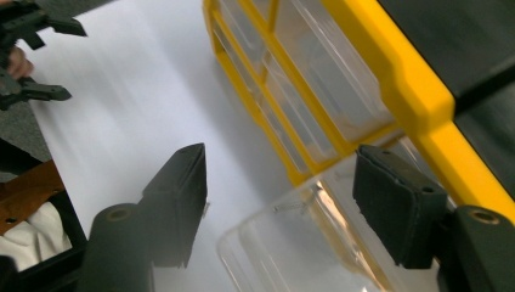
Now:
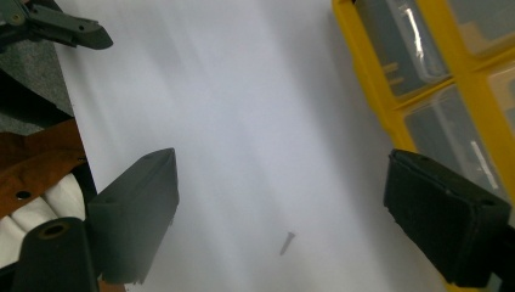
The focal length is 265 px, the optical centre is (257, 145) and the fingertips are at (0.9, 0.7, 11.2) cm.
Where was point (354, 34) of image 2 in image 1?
[228, 71]
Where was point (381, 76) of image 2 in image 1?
[248, 93]
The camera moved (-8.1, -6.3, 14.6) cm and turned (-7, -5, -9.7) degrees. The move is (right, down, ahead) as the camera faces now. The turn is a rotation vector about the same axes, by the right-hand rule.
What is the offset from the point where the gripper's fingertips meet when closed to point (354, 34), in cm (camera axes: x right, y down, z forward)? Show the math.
In image 1: (228, 71)
Lens distortion: small
Without the rotation = (228, 71) rotated by (7, 5, 9.7) degrees = (267, 33)
Disparity in x = 267 - 354 = -87 px
Pixels from centre = 267 - 257 = 10 px
Depth = (focal length × move right - pixels from centre × move ahead) / disparity = (265 × (-8.1) - 10 × 14.6) / (-87) = (-2146.5 - 146) / (-87) = -2292.5 / (-87) = 26.4 cm
Right of the camera = (x - centre x) × depth / focal length = (354 - 257) × 26.4 / 265 = 9.7 cm
Down from the camera = (y - centre y) × depth / focal length = (34 - 145) × 26.4 / 265 = -11.1 cm
From the fingertips = (right, down, depth) - fingertips = (9.7, -11.1, 26.4) - (0.9, 0.7, 11.2) = (8.8, -11.8, 15.2) cm
Is that point where the fingertips would close? no
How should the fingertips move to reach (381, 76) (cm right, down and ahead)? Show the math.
In image 1: (248, 93)
Lens distortion: small
Without the rotation = (248, 93) rotated by (7, 5, 9.7) degrees = (283, 60)
Disparity in x = 283 - 381 = -98 px
Pixels from centre = 283 - 257 = 26 px
Depth = (focal length × move right - pixels from centre × move ahead) / disparity = (265 × (-8.1) - 26 × 14.6) / (-98) = (-2146.5 - 379.6) / (-98) = -2526.1 / (-98) = 25.8 cm
Right of the camera ≈ 12.3 cm
Down from the camera ≈ -6.8 cm
From the fingertips = (right, down, depth) - fingertips = (12.3, -6.8, 25.8) - (0.9, 0.7, 11.2) = (11.4, -7.5, 14.6) cm
Is that point where the fingertips would close? no
